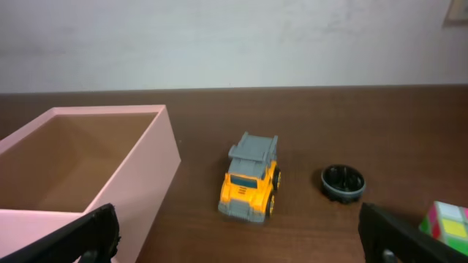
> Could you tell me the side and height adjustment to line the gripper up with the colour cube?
right 0.185 meters, then down 0.086 meters
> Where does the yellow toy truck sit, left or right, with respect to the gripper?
right
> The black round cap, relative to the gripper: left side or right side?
right
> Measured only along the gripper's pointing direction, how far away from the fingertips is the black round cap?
0.174 meters
